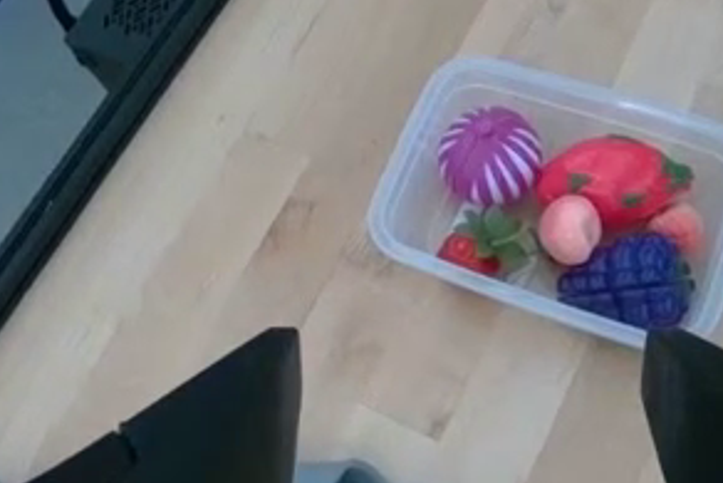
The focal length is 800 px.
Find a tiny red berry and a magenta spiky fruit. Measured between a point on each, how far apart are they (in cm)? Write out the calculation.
Tiny red berry: pixel (466, 248), depth ≈ 40.4 cm
Magenta spiky fruit: pixel (491, 157), depth ≈ 41.4 cm
Gap in the image plane ≈ 4.9 cm
Depth gap = 41.4 - 40.4 = 1.0 cm
Straight-line distance = sqrt(gap in the image plane^2 + depth gap^2) = sqrt(4.9^2 + 1.0^2) = 5.0 cm
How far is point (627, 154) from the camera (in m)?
0.397
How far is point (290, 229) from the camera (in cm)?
45.8
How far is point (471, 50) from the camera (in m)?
0.490
